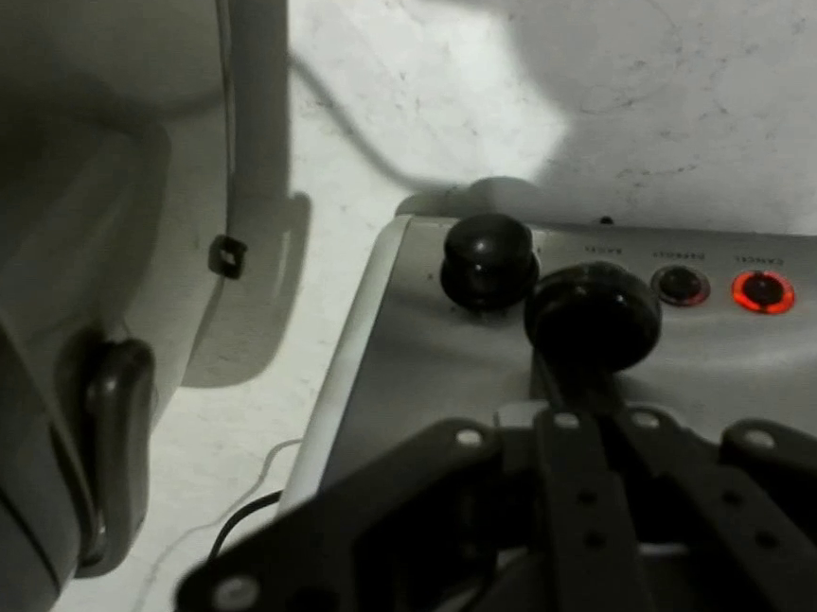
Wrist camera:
From the camera, how far is the dial? In meters, please.
0.198
Looking at the dial, how wide is it? In meters, please.
0.028
Work out which of the red-lit button and the black lever knob is closer to the camera.
black lever knob
Please compute the straight-line distance between the dial @ (x=490, y=257) and the black lever knob @ (x=594, y=317). In meters, please.
0.044
